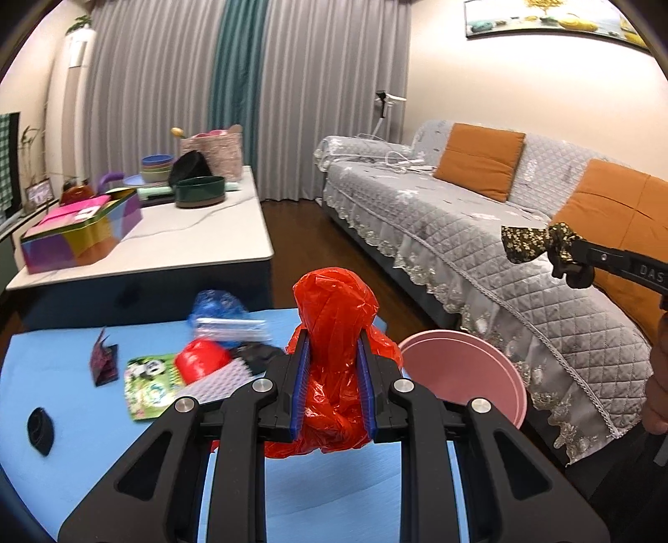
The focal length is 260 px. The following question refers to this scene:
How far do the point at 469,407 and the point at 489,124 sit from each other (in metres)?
1.710

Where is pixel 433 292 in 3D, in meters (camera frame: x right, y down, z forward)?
(0.307, 0.061, 0.756)

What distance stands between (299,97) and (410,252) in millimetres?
1702

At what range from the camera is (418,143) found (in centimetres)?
167.7

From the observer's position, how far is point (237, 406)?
0.207 feet

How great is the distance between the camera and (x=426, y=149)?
5.246 feet

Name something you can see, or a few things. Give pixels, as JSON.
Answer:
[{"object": "blue table", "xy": [75, 401]}]

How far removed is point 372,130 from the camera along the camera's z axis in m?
2.039

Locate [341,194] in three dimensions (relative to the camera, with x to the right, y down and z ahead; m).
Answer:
(0.041, -0.441, 1.416)

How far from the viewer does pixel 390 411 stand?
0.067m

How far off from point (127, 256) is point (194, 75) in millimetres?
1968

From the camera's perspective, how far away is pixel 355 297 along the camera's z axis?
0.342 feet

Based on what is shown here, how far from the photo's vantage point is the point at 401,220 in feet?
2.961

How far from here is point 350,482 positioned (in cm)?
18.3

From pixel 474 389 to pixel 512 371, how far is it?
0.100 meters

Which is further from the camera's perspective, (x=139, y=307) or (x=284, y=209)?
(x=284, y=209)

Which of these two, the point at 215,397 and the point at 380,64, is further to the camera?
the point at 380,64
